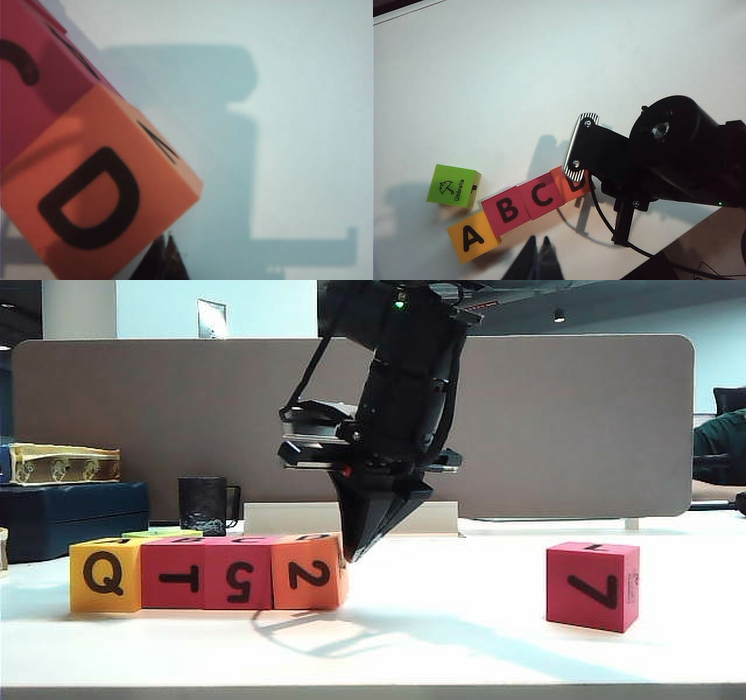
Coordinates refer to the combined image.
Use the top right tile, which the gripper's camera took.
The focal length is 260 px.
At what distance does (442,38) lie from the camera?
455 millimetres

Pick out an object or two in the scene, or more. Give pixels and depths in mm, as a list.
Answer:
- lime-green block (454,185): 356 mm

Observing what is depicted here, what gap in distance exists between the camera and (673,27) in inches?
20.77

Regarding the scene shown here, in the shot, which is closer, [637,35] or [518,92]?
[518,92]

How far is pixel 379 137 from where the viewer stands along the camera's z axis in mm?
404

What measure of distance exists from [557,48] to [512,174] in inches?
9.42

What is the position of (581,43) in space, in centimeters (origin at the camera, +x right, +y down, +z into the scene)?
(3.2, -17.9, 49.0)

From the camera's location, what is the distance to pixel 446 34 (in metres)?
0.46

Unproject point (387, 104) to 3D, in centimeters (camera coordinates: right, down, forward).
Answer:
(-27.8, -5.6, 41.7)

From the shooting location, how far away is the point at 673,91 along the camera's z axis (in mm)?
494

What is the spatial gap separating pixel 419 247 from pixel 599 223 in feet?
0.87

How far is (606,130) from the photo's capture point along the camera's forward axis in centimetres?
28.7

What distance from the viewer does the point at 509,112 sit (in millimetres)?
441

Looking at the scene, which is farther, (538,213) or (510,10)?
(510,10)

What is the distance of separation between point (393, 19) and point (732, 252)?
1.31 metres

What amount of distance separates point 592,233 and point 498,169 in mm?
179

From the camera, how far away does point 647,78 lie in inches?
19.41

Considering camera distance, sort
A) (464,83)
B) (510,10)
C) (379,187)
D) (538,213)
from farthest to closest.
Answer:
(510,10) → (464,83) → (379,187) → (538,213)
